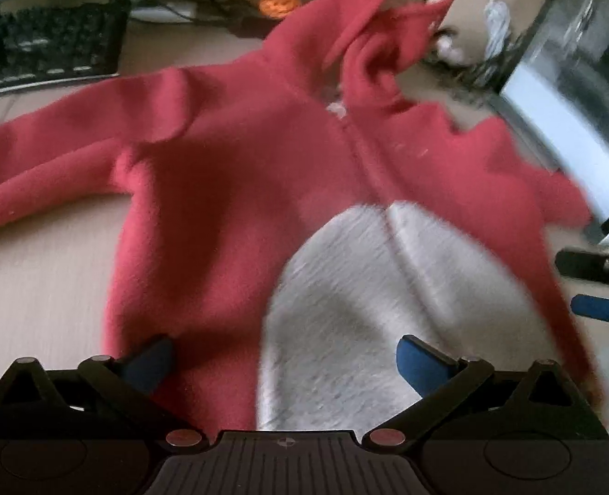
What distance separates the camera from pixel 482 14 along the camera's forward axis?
478 millimetres

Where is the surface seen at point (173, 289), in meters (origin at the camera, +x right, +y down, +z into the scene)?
(-0.063, 0.020, 0.159)

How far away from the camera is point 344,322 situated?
0.193 metres

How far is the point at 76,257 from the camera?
16.4 cm

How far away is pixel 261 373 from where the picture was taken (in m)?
0.158

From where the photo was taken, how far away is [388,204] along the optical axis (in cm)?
26.0

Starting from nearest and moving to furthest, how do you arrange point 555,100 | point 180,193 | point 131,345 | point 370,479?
1. point 370,479
2. point 131,345
3. point 180,193
4. point 555,100

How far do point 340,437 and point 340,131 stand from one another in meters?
0.268

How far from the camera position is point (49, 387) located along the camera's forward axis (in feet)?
0.209

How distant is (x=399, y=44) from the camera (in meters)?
0.349

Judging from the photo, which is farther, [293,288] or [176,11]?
[176,11]

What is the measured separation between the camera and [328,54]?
0.326 meters

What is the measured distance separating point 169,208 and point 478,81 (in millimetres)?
659

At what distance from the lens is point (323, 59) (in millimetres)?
327

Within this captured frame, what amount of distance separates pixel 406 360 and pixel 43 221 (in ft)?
0.697

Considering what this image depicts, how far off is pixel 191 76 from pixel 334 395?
0.893ft

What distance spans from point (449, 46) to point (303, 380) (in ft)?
1.449

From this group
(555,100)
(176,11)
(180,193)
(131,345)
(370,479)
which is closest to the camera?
(370,479)

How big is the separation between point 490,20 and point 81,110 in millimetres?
674

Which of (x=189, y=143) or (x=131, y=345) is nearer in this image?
(x=131, y=345)

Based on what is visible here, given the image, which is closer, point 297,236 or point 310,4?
point 297,236

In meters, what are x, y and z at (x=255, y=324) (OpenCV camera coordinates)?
(-0.025, 0.039, 0.172)

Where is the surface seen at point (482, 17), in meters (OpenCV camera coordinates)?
(0.345, -0.432, 0.484)
